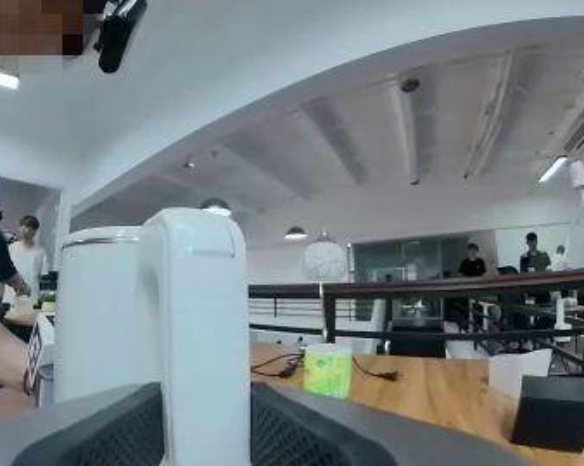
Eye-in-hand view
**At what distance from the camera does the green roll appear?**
approx. 47.1cm

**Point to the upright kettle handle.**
(197,371)

